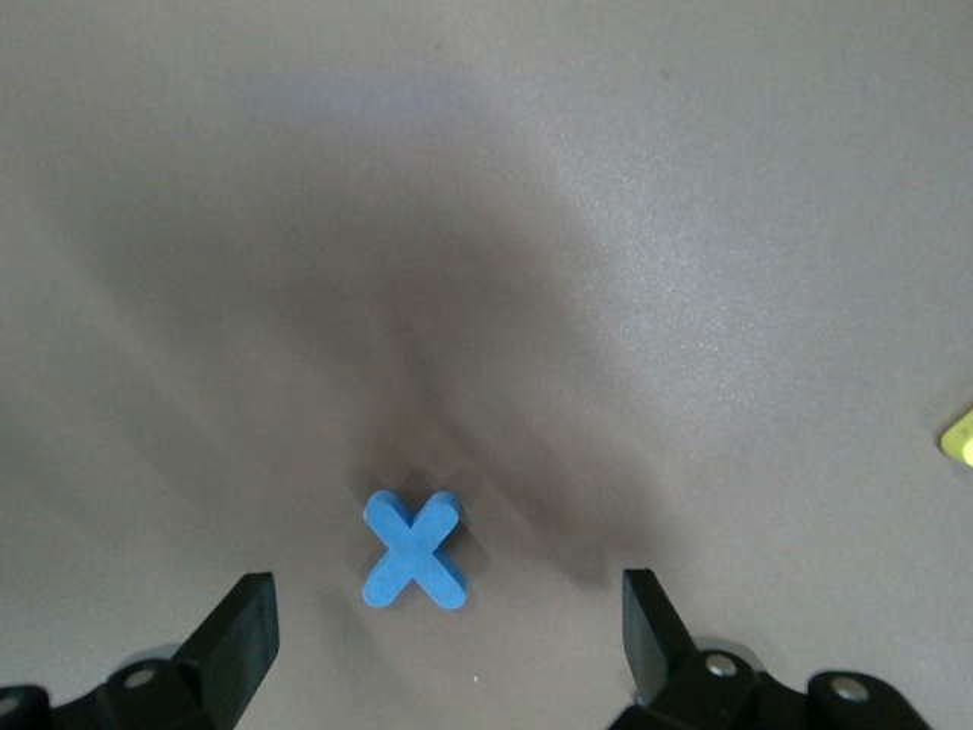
Q: Check the distance from my fingertips to the small blue X-shaped letter.
A: 12 mm
